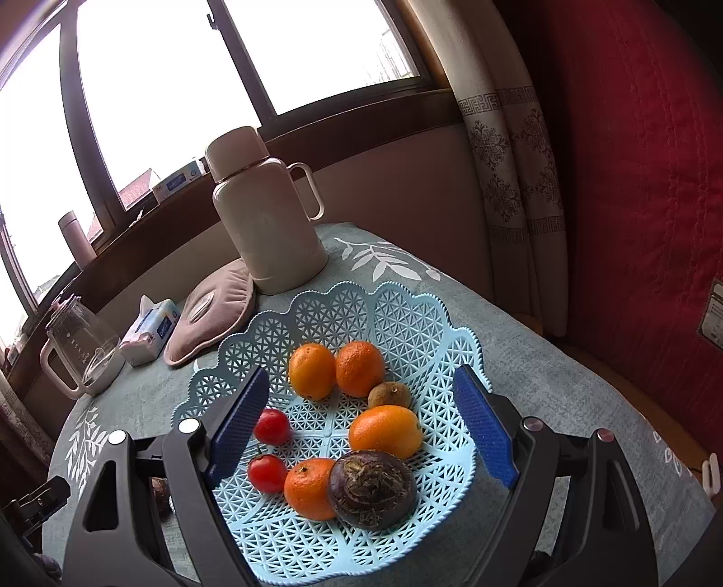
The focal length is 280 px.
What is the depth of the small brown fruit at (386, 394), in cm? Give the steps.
Actual span ≈ 2.7 cm
Endpoints: (368, 395), (411, 394)
Span in pixels = √((411 - 368)² + (395 - 394)²) = 43 px
Depth = focal length · actual span / span in pixels = 280 · 2.7 / 43 = 17.6 cm
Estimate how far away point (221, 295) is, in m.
0.356
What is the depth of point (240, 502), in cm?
13.1
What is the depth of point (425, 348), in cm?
18.3
